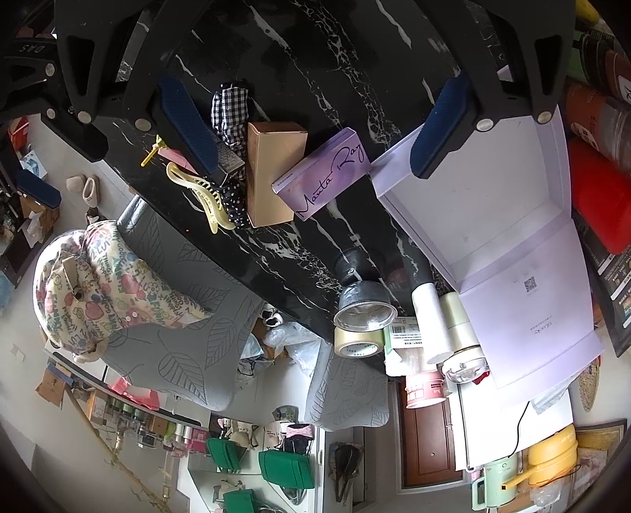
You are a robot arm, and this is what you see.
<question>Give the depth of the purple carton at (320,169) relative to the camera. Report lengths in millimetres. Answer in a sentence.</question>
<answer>Its depth is about 205 mm.</answer>
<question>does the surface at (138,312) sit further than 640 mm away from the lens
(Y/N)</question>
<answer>N</answer>
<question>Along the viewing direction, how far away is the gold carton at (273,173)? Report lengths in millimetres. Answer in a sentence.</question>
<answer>It's about 205 mm away.</answer>
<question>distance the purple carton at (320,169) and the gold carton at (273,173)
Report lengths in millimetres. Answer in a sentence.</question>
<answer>It's about 41 mm.</answer>
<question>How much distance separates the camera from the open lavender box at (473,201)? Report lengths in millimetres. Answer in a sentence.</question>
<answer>I'd estimate 257 mm.</answer>
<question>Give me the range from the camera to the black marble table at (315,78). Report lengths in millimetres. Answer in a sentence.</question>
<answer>I'd say 181 mm.</answer>
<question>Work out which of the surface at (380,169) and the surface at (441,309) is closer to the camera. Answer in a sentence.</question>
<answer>The surface at (380,169) is nearer the lens.</answer>
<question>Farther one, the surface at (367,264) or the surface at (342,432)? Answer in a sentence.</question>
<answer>I think the surface at (342,432).</answer>
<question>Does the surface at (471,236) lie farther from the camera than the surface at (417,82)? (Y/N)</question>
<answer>Y</answer>
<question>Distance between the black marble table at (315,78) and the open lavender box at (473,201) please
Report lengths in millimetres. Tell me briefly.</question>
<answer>Estimated: 234 mm.</answer>
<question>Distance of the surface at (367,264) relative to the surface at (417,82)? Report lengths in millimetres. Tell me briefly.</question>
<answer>~252 mm</answer>
